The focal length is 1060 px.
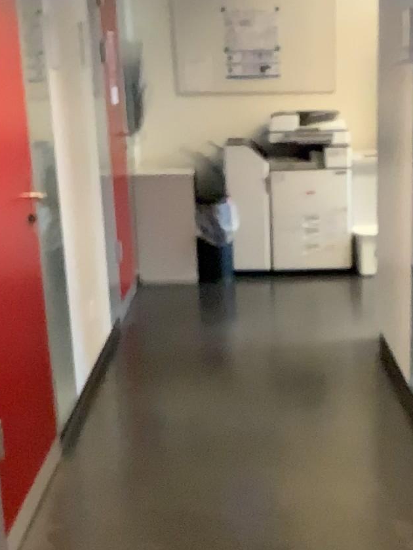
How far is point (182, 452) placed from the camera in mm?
4210

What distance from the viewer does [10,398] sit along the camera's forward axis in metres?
3.53

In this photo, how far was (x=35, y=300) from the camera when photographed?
3.86 metres

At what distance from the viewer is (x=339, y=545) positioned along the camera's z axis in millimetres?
3340

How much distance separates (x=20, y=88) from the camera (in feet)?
12.6

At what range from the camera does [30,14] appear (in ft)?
13.5

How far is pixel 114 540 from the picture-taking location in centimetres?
346

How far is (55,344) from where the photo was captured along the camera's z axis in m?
4.19
